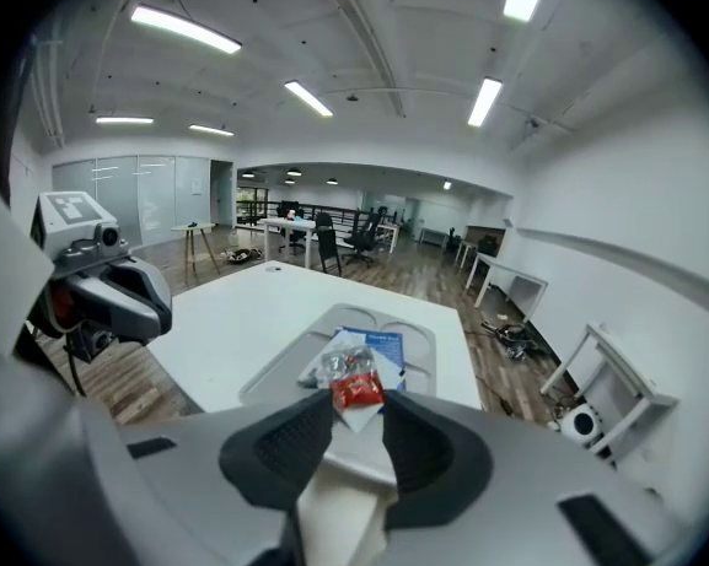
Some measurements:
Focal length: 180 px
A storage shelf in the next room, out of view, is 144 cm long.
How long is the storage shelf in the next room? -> The storage shelf is 144 cm long.
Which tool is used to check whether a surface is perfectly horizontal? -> A spirit level
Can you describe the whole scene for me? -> A gripper is reaching toward a white table that holds a grey tray with a few small items on it. Behind it is a large, bright room with a wood-look floor, several white tables and some dark office chairs. Another robot gripper is visible on the left side.
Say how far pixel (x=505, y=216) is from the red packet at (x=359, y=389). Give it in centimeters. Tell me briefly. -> Straight line: 481 centimeters.
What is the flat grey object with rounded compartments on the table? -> A divided tray
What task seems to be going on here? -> Picking up a small packet
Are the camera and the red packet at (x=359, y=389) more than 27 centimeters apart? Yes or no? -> No.
